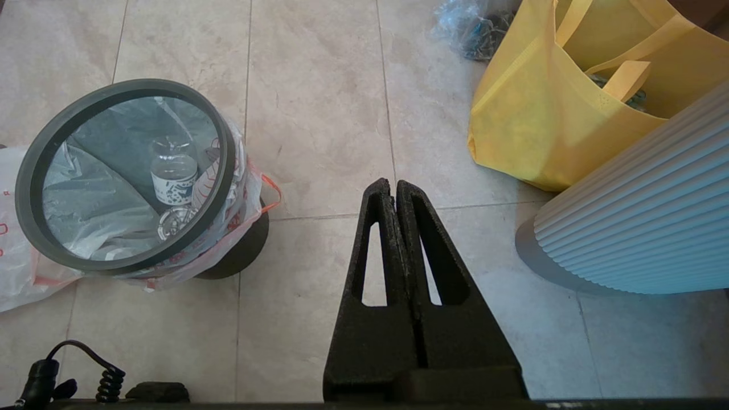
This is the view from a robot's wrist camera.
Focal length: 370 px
Operator: So is the bin at column 130, row 177 further from the camera than 30 cm, would you say? (Y/N)
Robot: Y
Operator: the spot at pixel column 638, row 197 or the spot at pixel column 157, row 86 nearer to camera
Robot: spot at pixel column 638, row 197
Operator: distance camera the spot at pixel column 79, row 380
(Unit: cm) Digits only.
Robot: 60.8
